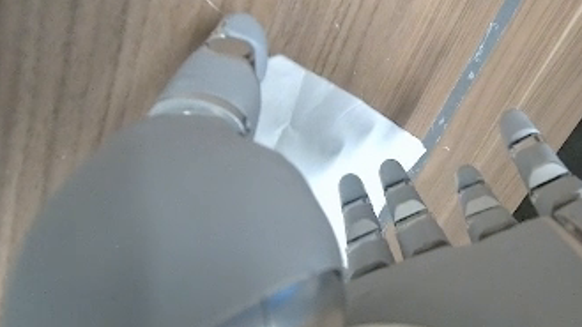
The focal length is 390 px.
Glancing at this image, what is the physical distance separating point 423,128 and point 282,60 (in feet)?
0.427

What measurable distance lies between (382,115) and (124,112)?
134 millimetres

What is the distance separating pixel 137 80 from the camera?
164 millimetres

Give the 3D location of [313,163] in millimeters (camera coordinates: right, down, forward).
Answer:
(15, 0, 228)

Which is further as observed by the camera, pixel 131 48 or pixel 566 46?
pixel 566 46

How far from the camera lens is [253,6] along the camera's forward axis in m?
0.166

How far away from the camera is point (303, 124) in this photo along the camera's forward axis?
20.7 centimetres

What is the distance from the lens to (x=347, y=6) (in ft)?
0.602

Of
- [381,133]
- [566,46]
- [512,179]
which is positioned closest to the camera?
[381,133]

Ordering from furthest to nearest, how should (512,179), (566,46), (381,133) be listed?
(512,179)
(566,46)
(381,133)

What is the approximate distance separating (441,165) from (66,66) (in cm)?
25.0

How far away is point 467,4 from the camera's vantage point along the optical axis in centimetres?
21.5

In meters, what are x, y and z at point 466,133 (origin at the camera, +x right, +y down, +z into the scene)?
(0.141, -0.022, 0.294)

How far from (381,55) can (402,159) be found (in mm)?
80

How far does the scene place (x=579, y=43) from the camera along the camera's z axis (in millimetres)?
298

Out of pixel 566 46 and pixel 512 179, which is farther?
pixel 512 179

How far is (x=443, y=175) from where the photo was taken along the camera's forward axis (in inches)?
12.39

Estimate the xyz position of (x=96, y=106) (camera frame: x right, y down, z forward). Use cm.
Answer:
(-6.8, -1.9, 16.4)

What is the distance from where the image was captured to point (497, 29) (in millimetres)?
239

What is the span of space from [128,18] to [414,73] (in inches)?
5.94

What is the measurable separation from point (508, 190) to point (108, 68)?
39.9 centimetres

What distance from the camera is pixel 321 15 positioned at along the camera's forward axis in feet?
0.590
